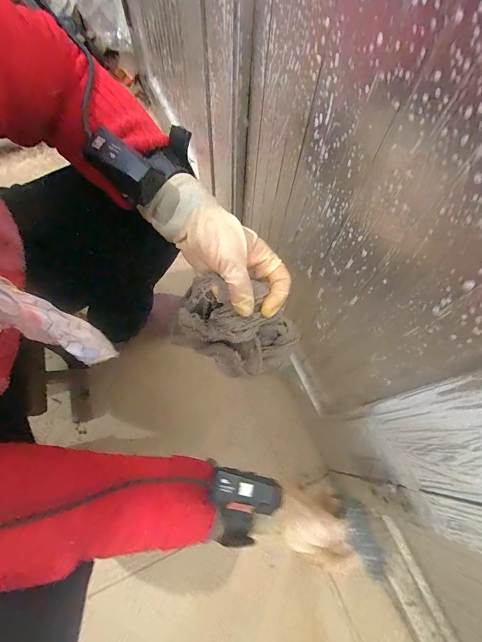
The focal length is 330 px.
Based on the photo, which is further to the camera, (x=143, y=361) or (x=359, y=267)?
(x=143, y=361)

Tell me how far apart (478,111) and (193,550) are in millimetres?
673

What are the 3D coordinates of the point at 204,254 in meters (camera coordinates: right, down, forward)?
(-0.033, -0.060, 0.294)

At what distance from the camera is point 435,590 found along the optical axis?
505 mm

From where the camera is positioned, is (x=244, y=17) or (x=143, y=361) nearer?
(x=244, y=17)

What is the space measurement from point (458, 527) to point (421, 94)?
1.107 ft

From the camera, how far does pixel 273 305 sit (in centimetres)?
30.4

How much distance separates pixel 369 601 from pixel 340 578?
0.06 m

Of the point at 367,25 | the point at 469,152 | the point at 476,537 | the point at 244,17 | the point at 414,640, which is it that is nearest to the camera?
the point at 469,152

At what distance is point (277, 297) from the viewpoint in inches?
12.06

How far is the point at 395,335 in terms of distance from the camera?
290 millimetres

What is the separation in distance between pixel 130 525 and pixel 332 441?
1.441 feet

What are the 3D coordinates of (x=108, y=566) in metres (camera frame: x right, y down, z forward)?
(-0.225, 0.417, 0.548)

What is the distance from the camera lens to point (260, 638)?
522mm

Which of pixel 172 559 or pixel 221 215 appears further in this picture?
pixel 172 559

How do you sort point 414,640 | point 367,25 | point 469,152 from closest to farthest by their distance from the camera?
point 469,152 < point 367,25 < point 414,640

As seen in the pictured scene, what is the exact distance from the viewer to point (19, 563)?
0.22 m

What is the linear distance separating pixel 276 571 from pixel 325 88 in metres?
0.67

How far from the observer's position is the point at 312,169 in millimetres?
316

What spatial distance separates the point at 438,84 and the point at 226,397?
0.61m

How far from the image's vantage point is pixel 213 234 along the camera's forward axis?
29.3 cm

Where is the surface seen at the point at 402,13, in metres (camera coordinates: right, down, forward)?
(0.087, -0.166, 0.177)

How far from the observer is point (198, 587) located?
54.1 centimetres
